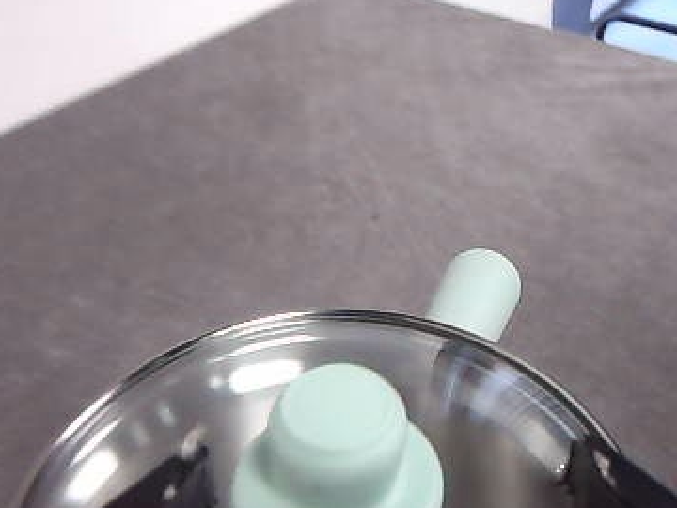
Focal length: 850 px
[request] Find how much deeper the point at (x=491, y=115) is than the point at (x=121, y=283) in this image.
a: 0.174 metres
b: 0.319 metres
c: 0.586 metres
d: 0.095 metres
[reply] a
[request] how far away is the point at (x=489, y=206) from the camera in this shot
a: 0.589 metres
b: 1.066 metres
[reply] a
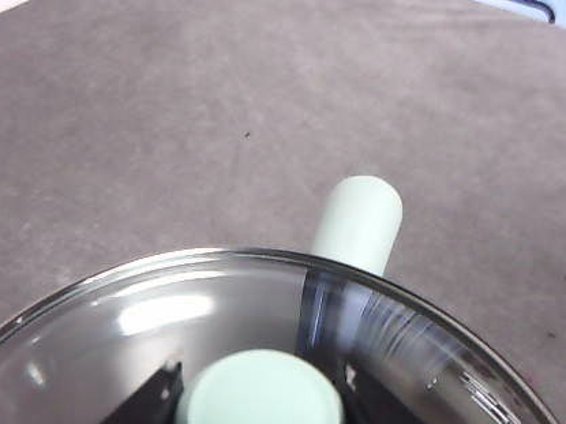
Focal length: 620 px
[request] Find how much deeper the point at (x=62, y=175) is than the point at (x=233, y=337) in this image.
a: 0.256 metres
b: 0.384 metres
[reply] a
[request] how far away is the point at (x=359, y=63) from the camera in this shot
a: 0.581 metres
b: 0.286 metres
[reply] a
